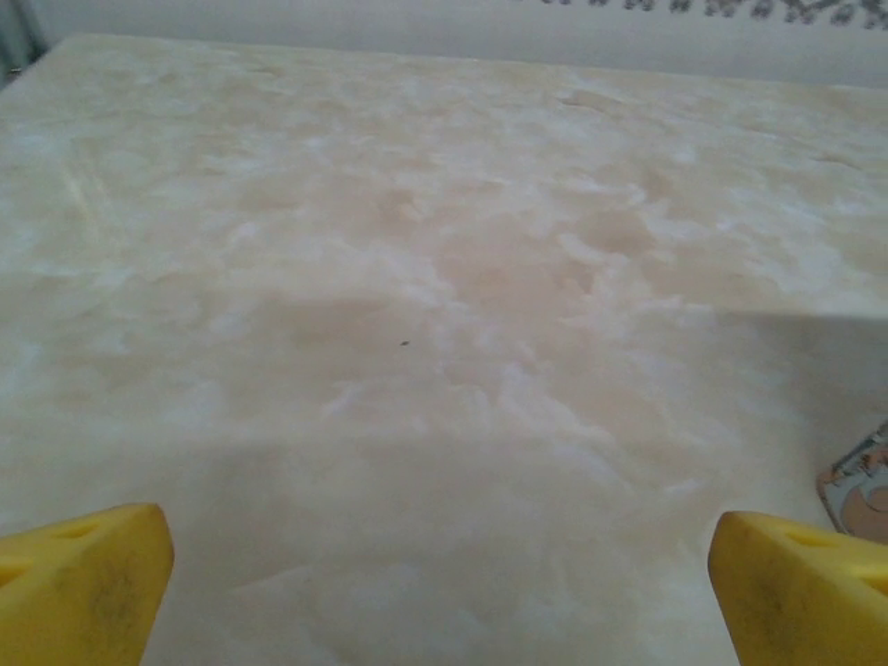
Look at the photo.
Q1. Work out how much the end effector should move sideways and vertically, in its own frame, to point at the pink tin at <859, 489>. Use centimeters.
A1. 12.8 centimeters to the right, then 4.2 centimeters down.

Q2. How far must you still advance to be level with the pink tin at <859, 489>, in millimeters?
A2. 59 millimeters.

